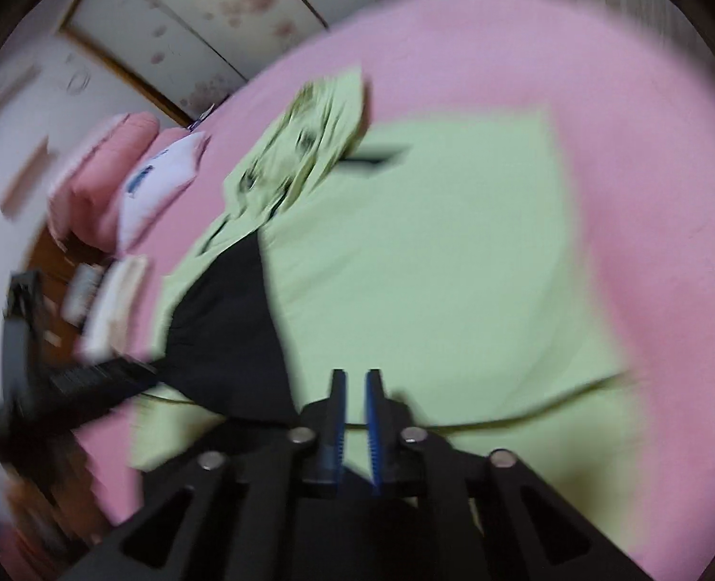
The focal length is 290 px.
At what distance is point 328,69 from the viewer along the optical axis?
1.879ft

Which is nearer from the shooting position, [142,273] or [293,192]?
[293,192]

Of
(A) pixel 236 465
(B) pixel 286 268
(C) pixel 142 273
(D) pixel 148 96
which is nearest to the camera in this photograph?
(A) pixel 236 465

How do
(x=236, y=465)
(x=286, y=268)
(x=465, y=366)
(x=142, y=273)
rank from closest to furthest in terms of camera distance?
1. (x=236, y=465)
2. (x=465, y=366)
3. (x=286, y=268)
4. (x=142, y=273)

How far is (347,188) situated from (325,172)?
47 millimetres

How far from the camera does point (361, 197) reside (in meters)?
0.265

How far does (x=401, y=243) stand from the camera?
0.219m

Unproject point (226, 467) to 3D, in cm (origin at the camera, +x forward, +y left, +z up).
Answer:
(6.3, 3.6, -4.8)

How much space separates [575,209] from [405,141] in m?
0.181

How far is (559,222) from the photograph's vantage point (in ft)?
0.498

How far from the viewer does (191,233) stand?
0.512 meters

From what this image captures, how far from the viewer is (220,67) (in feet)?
4.934

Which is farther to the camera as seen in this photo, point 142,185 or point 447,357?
point 142,185

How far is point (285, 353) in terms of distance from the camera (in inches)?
8.97

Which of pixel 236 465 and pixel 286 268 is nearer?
pixel 236 465

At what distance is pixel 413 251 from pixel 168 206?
85.1 cm

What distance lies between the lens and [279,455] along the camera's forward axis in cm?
7.0

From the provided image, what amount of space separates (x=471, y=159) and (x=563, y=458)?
0.228 meters

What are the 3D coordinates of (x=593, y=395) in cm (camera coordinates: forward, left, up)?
(11.1, -12.7, -5.5)

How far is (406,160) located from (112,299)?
711 mm

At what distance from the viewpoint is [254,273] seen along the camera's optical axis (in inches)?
11.51

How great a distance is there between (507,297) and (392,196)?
0.136m

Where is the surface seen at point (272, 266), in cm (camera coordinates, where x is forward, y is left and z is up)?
(28.4, 8.5, 2.5)
